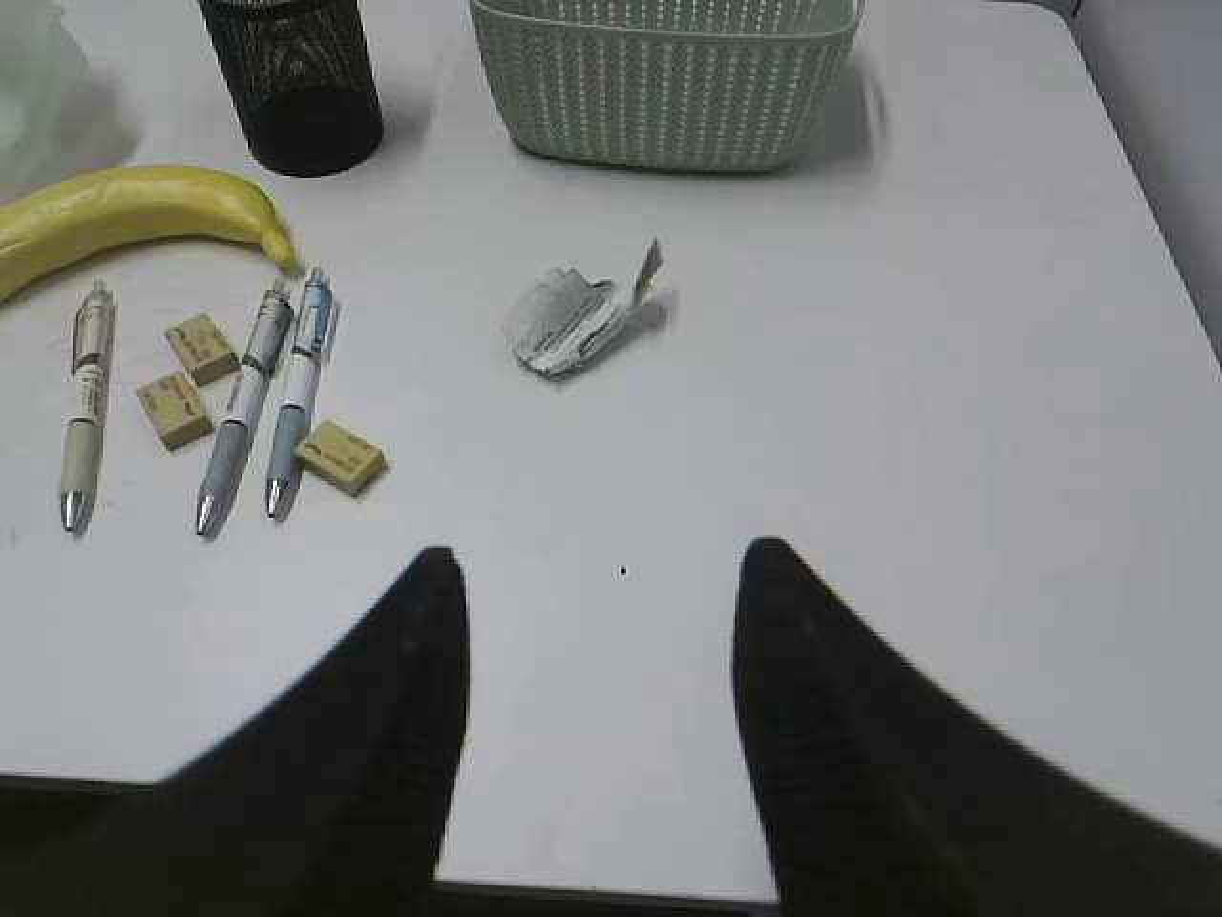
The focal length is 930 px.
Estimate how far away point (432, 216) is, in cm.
49.4
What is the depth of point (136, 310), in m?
0.449
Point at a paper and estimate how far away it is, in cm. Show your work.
Position in the image: (575, 321)
Endpoints: (554, 269), (619, 334)
Span in the image = √((619 - 554)² + (334 - 269)²) = 92 px
True span ≈ 4.6 cm
Depth = focal length × true span / span in the image = 930 × 4.6 / 92 = 46.5 cm
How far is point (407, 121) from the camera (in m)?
0.544
